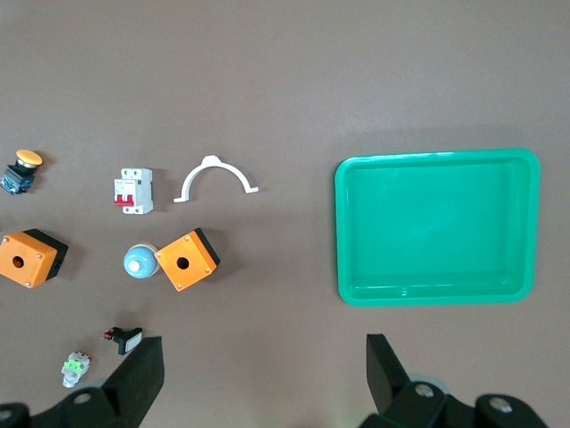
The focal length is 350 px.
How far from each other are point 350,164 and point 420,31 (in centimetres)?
24.1

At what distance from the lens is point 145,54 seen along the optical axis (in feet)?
1.955

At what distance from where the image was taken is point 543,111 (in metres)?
0.564

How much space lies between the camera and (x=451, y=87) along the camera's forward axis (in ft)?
1.866

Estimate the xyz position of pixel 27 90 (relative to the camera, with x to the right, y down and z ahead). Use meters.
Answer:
(-0.464, -0.221, 0.622)

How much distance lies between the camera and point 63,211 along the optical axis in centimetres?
65.5

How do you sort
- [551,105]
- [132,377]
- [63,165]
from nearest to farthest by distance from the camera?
[132,377], [551,105], [63,165]

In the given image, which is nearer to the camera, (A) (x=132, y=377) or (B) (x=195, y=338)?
(A) (x=132, y=377)

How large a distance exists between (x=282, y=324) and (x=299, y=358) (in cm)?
7.7

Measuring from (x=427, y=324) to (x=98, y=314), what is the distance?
636 mm

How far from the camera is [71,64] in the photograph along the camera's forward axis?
23.93 inches

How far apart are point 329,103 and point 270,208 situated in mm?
208

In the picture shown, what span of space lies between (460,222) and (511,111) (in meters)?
0.201

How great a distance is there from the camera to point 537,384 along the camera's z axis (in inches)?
25.18

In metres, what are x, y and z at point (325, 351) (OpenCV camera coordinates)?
(0.077, 0.264, 0.661)

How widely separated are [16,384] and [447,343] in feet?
2.890

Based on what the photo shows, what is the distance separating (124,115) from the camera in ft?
2.021

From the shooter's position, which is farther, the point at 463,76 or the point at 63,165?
the point at 63,165

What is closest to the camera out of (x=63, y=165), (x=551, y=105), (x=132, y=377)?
(x=132, y=377)

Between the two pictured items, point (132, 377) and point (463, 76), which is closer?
point (132, 377)

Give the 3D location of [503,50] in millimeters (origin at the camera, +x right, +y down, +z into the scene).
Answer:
(354, -265, 554)

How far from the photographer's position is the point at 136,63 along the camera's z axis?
0.599 m

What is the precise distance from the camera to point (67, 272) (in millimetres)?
675
